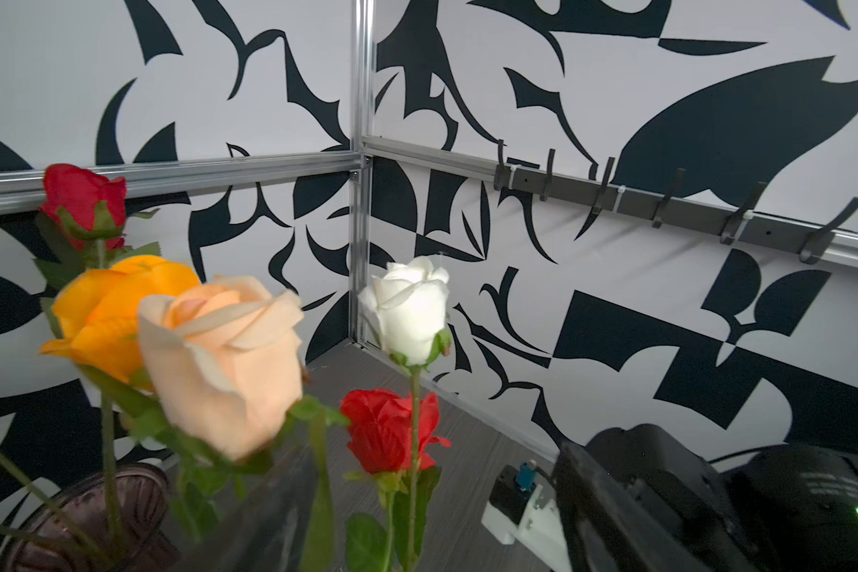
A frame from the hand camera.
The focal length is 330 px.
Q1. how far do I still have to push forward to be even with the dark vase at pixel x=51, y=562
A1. 7.1 centimeters

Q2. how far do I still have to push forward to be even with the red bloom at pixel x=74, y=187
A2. 21.6 centimeters

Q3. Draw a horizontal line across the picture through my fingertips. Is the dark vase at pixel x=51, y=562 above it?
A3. no

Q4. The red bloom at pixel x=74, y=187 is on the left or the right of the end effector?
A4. left

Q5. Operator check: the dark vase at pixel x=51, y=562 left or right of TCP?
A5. left

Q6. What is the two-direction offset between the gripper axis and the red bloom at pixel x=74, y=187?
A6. 29.9 centimeters to the left and 3.0 centimeters up

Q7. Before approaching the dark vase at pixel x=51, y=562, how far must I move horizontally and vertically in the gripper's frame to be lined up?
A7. 29.1 centimeters to the left and 20.7 centimeters down

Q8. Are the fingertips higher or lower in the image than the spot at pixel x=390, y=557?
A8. higher

